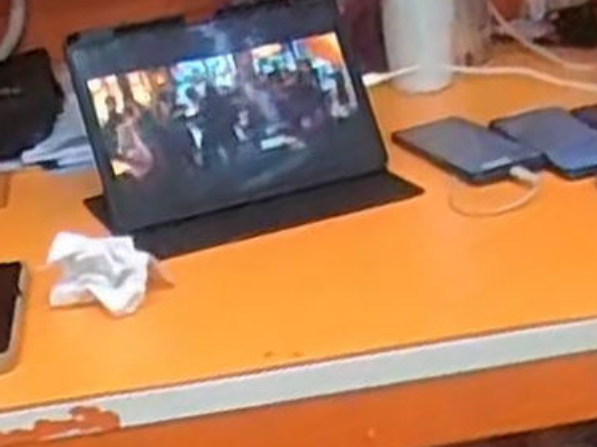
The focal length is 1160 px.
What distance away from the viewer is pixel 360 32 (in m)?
1.33

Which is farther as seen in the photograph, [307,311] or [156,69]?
[156,69]

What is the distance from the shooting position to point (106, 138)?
3.125 feet

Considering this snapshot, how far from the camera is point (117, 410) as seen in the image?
71.0 cm

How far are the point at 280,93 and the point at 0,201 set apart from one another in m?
0.27

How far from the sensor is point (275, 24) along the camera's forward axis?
1.05 m

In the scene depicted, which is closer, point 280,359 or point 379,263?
point 280,359

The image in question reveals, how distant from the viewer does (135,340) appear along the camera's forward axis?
30.77 inches

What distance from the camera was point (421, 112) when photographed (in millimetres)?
1243

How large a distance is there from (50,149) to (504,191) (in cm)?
45.9

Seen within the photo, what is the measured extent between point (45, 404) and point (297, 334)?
0.17 m

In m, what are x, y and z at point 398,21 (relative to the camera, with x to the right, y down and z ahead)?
(0.104, -0.211, 1.222)

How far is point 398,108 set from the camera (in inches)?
49.04

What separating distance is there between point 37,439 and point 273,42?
45.9 cm

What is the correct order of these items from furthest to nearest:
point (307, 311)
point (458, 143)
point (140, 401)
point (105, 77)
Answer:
1. point (458, 143)
2. point (105, 77)
3. point (307, 311)
4. point (140, 401)

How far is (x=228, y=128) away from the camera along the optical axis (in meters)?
1.00

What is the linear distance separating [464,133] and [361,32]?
0.27 metres

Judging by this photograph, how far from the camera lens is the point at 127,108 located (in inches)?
37.94

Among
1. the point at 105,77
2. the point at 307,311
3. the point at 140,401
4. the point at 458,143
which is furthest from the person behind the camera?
the point at 458,143

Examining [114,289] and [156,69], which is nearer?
[114,289]

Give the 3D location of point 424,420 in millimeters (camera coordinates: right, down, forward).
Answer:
(82, 129, 763)

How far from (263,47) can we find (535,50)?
40.2 centimetres

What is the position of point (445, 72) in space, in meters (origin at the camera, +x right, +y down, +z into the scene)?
(0.154, -0.159, 1.237)
